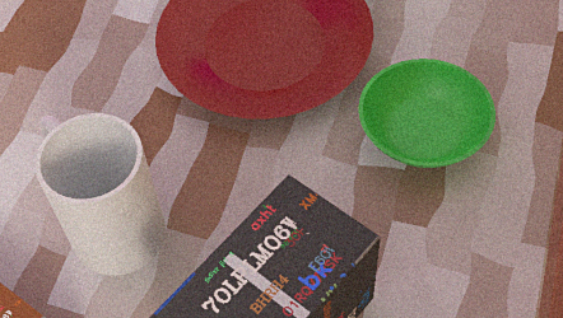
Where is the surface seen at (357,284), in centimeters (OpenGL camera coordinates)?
(4.4, -7.4, -51.3)

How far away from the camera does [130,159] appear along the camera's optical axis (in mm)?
569

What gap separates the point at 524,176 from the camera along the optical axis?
0.614 meters

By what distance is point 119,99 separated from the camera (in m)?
0.666

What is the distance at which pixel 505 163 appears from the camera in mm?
620

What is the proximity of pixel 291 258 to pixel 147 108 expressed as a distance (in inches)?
8.80

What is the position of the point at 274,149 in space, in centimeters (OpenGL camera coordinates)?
(-0.5, 0.7, -63.5)

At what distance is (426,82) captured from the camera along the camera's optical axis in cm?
64.6

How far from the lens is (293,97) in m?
0.646

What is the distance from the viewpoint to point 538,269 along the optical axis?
1.885 ft

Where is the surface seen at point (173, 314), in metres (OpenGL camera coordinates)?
(-0.059, -0.086, -0.473)

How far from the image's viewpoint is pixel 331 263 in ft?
1.597

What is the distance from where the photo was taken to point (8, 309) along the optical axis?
0.532 m
